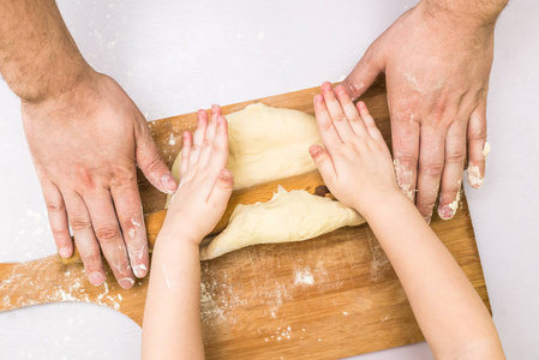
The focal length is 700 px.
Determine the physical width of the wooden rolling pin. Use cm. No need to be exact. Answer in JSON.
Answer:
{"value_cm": 3}
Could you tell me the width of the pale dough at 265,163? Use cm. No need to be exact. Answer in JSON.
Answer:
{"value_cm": 12}
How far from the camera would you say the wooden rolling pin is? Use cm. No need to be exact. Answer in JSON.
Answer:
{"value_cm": 62}
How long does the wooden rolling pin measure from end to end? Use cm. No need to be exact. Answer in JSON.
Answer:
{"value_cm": 24}
